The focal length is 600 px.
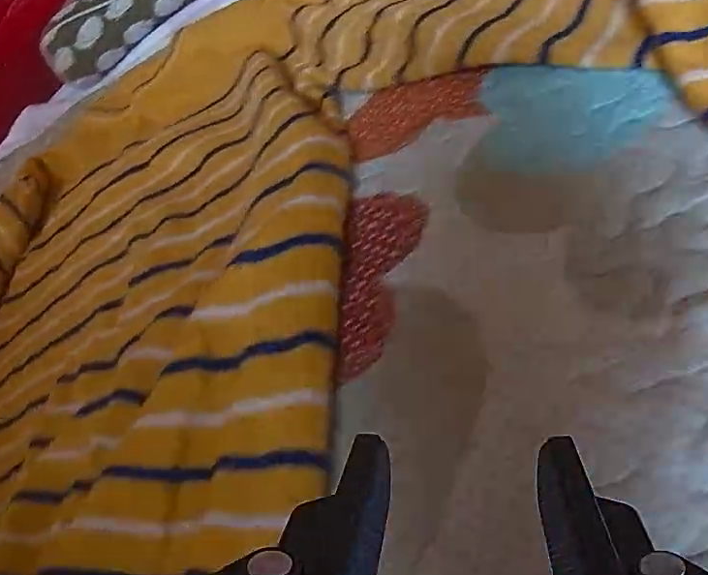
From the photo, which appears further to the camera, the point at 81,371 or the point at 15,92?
the point at 15,92

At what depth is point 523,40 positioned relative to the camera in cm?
24.5

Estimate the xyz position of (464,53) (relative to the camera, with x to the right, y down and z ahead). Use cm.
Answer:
(5.0, -11.2, 26.6)

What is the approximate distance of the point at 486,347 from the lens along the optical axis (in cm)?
18.2

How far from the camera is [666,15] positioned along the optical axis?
18.8 cm

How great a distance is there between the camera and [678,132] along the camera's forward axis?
18.7 centimetres

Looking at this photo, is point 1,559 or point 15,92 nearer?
point 1,559

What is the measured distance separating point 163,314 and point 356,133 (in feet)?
0.42

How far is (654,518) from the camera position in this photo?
12.5cm

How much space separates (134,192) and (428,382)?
0.875ft

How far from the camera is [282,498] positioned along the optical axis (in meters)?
0.17

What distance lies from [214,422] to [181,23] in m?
0.57

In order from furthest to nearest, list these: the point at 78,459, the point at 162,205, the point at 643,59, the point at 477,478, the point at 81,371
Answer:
the point at 162,205
the point at 81,371
the point at 78,459
the point at 643,59
the point at 477,478

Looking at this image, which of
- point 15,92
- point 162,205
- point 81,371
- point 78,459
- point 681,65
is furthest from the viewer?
point 15,92

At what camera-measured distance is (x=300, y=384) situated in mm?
195

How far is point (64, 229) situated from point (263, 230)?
257 mm

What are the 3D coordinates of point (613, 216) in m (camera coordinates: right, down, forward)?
(0.086, -0.024, 0.184)

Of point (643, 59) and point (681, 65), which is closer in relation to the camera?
point (681, 65)

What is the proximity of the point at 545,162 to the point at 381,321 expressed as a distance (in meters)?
0.09

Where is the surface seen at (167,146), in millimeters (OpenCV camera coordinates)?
(-129, -94, 383)

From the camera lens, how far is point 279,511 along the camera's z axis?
169mm

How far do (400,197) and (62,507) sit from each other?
198 mm

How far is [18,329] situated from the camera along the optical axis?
380 millimetres
